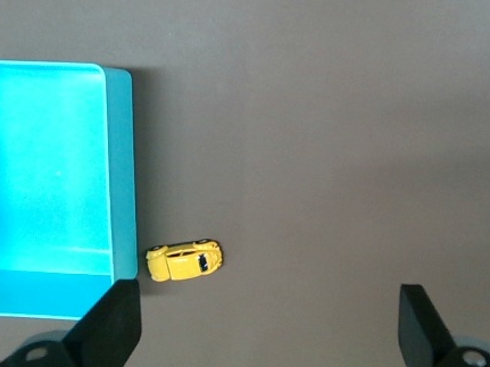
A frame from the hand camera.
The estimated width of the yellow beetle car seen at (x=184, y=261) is 4.8 cm.
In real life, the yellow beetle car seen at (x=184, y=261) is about 10.8 cm long.
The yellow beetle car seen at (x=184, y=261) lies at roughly 60.5 cm from the camera.
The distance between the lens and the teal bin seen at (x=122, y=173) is 56.3 cm.
